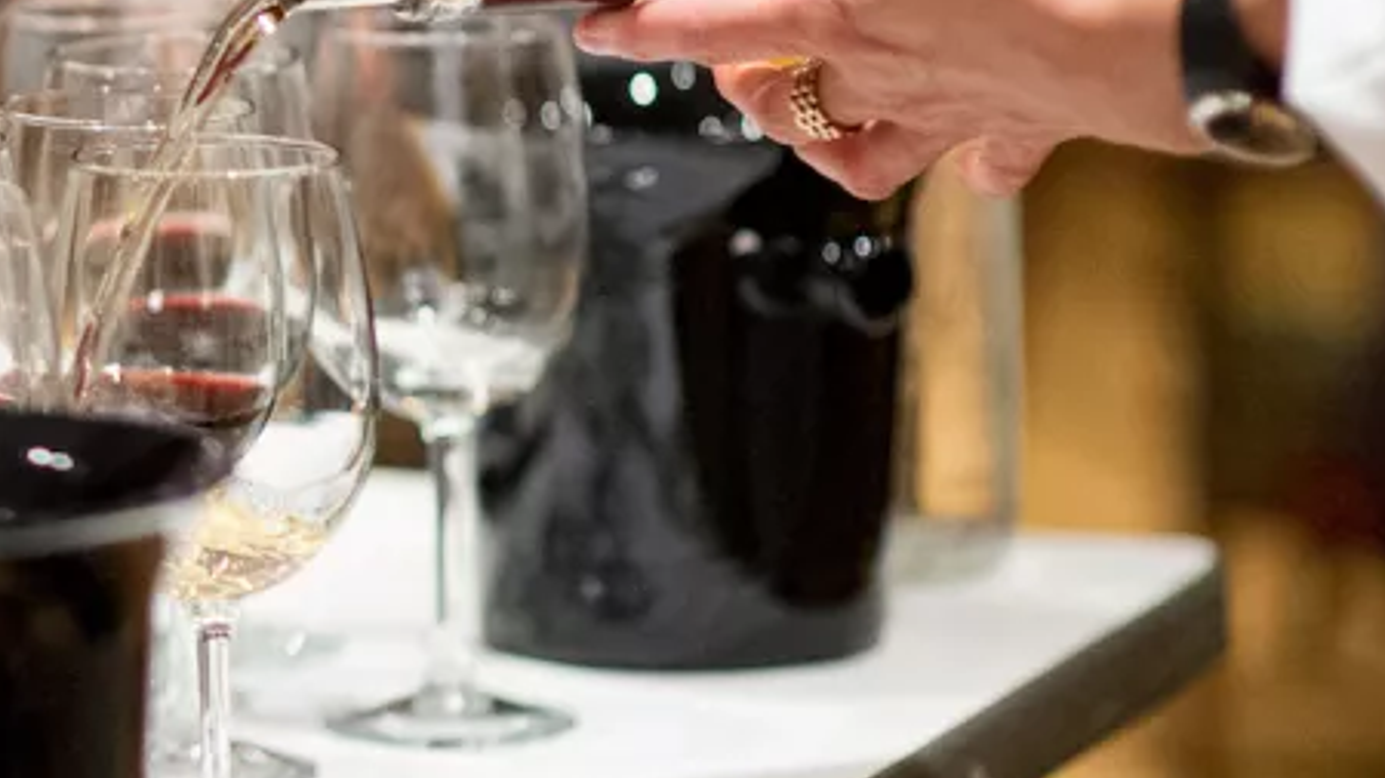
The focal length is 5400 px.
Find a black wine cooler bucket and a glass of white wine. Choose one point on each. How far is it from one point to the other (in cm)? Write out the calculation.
Black wine cooler bucket: pixel (703, 404), depth ≈ 163.2 cm
Glass of white wine: pixel (250, 385), depth ≈ 134.9 cm
Gap across the image ≈ 14.5 cm
Depth gap = 163.2 − 134.9 = 28.3 cm
Distance = √(gap across the image² + depth gap²) = √(14.5² + 28.3²) = 31.8 cm
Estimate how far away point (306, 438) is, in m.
1.384
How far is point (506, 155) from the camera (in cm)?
157.2
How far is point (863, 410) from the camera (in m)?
1.648
